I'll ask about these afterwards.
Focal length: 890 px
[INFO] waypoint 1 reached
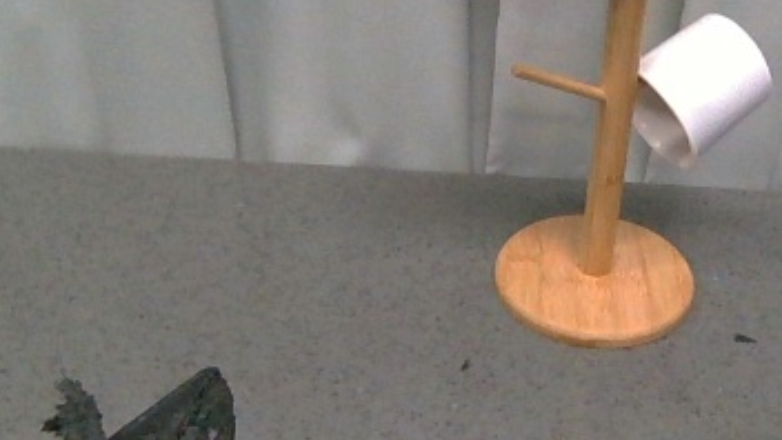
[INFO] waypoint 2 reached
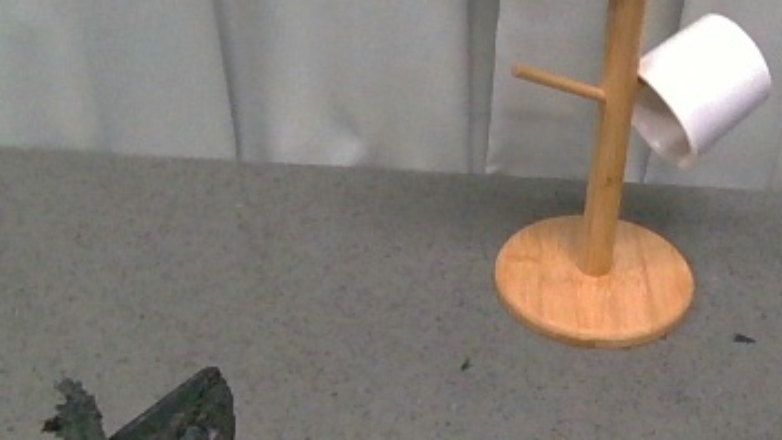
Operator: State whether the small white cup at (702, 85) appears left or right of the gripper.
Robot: right
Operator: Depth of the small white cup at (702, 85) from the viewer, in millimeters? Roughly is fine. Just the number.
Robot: 497
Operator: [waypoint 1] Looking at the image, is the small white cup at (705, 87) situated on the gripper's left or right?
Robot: right
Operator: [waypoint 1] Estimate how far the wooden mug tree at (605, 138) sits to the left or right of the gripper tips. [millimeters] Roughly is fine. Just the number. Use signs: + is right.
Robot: +44
